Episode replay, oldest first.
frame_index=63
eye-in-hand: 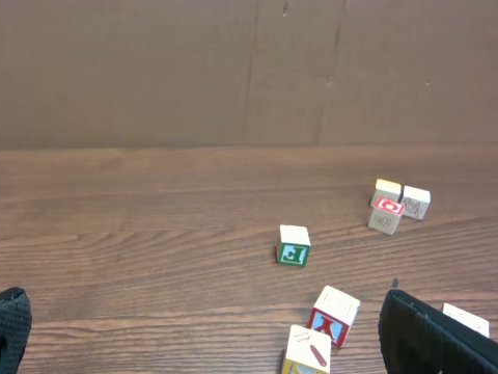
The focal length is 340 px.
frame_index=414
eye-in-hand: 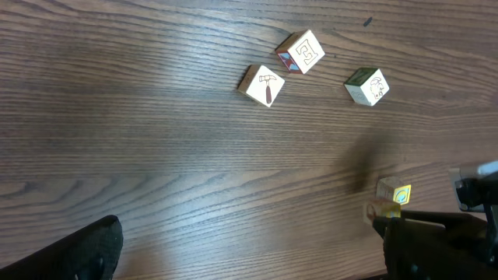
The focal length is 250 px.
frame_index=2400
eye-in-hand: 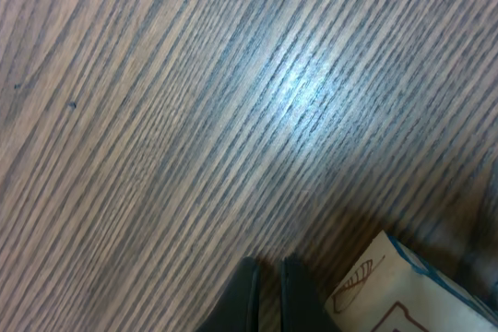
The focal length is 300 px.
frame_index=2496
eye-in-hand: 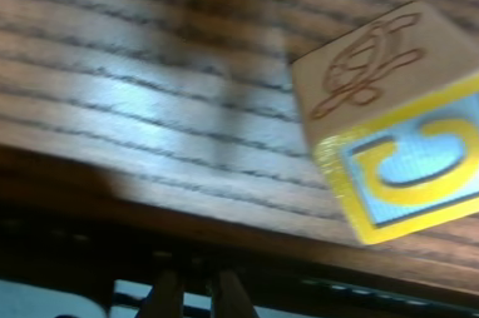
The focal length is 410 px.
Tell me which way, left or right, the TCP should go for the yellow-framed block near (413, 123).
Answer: Right
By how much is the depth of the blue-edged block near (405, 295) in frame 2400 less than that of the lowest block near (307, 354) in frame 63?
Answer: 168 mm
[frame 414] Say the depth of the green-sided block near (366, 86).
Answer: About 274 mm
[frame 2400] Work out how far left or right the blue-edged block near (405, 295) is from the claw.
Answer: Right 32 mm
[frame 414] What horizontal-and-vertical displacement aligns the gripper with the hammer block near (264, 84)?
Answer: Right 15 mm and up 15 mm
